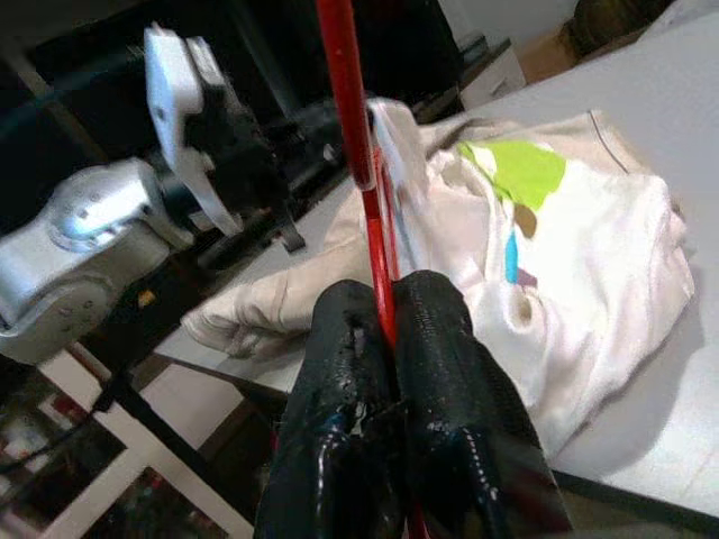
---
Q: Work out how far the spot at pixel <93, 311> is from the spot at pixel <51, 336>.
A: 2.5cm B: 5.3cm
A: A: 2.5cm
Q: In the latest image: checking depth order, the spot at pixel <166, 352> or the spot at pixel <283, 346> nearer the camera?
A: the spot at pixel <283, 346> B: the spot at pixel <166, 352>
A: A: the spot at pixel <283, 346>
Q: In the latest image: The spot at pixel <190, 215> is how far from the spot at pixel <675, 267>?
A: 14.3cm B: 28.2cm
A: B: 28.2cm
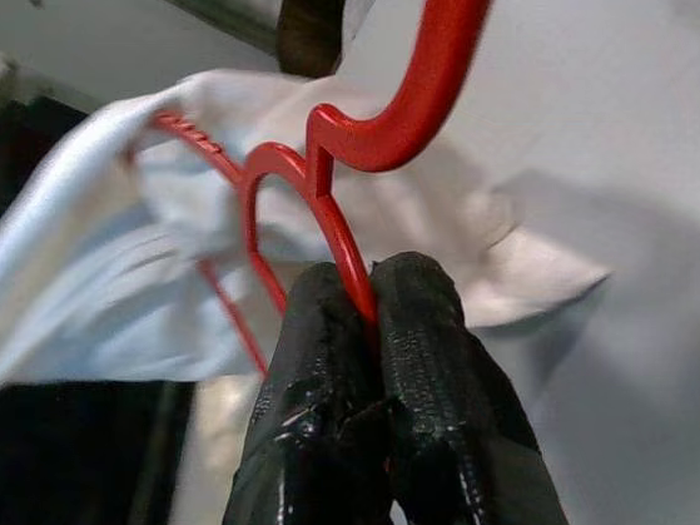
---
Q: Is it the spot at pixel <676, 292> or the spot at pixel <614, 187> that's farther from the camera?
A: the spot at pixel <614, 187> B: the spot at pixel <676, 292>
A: A: the spot at pixel <614, 187>
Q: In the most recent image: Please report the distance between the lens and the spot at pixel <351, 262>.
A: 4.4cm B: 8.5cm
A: B: 8.5cm
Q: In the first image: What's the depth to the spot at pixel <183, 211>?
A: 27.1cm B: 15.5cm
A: A: 27.1cm
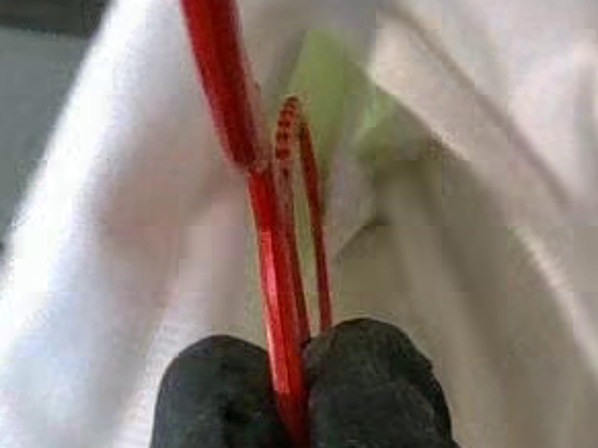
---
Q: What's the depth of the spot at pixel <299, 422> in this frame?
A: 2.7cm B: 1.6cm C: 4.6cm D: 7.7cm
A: D: 7.7cm
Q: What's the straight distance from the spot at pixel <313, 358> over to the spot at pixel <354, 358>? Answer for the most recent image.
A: 0.6cm
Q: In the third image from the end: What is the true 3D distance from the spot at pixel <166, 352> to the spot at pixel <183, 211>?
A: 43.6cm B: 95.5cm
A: A: 43.6cm
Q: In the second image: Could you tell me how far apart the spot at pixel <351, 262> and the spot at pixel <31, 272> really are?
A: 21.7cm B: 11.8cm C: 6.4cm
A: A: 21.7cm
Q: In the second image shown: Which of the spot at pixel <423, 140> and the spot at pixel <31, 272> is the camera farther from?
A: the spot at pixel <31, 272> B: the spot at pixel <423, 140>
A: A: the spot at pixel <31, 272>
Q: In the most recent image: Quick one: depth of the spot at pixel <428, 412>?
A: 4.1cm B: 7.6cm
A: B: 7.6cm
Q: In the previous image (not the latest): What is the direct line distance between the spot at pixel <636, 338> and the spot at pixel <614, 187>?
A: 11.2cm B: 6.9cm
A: B: 6.9cm
